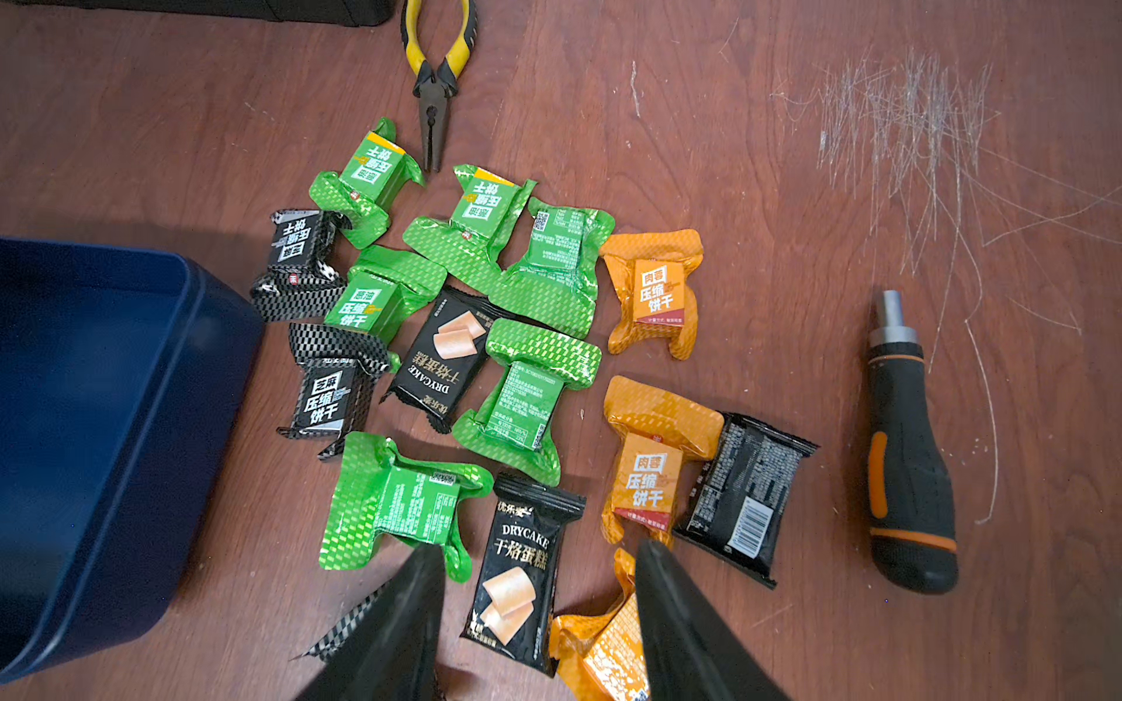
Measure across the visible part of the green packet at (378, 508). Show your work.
Physical size ≈ 6.9 cm
Opposite edges: (332, 498), (457, 526)
Size in pixels = √((457 − 332)² + (526 − 498)²) = 128 px
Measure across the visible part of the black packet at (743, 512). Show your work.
Physical size ≈ 7.1 cm
Opposite edges: (724, 559), (778, 430)
Size in pixels = √((778 − 724)² + (559 − 430)²) = 140 px
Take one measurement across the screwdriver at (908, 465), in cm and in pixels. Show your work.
Physical size ≈ 15.7 cm
Opposite edges: (896, 291), (917, 591)
Size in pixels = √((917 − 896)² + (591 − 291)²) = 301 px
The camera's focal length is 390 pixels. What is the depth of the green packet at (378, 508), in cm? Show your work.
Depth = focal length × physical size / size in pixels = 390 × 6.9 / 128 = 21.0 cm
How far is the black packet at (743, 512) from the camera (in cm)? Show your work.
Depth = focal length × physical size / size in pixels = 390 × 7.1 / 140 = 19.8 cm
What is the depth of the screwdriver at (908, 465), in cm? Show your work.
Depth = focal length × physical size / size in pixels = 390 × 15.7 / 301 = 20.3 cm
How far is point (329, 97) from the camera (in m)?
0.318
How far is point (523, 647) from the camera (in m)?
0.193
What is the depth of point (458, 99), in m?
0.315
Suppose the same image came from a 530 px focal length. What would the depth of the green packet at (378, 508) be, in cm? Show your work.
Depth = focal length × physical size / size in pixels = 530 × 6.9 / 128 = 28.6 cm
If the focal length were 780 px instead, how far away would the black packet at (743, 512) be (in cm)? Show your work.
Depth = focal length × physical size / size in pixels = 780 × 7.1 / 140 = 39.6 cm
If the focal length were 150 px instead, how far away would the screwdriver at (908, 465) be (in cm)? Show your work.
Depth = focal length × physical size / size in pixels = 150 × 15.7 / 301 = 7.8 cm
